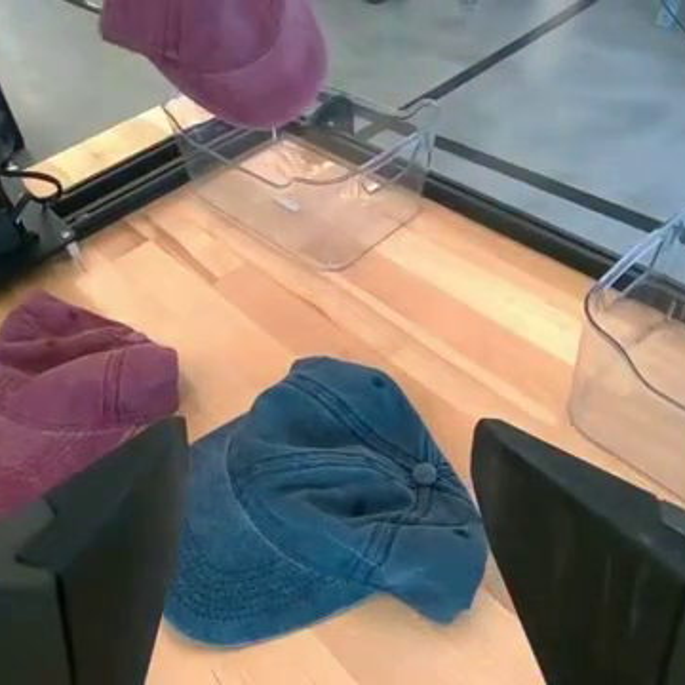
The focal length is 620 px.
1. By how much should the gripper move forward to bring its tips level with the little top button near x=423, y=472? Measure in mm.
267mm
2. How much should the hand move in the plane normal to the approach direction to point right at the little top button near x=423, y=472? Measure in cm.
Right 8.4cm and down 17.4cm
